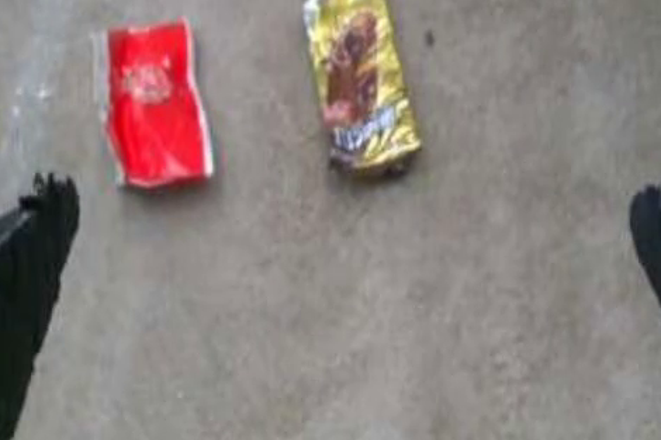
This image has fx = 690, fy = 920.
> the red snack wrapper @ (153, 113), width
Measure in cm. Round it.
Approximately 9cm.
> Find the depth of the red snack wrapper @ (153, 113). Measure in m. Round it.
Close to 0.58m.
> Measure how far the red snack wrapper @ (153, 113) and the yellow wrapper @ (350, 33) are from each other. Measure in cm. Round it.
About 18cm, straight-line.
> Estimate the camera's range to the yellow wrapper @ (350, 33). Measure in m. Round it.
0.61m from the camera.
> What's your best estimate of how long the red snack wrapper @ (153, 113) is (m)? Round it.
Probably 0.14m.
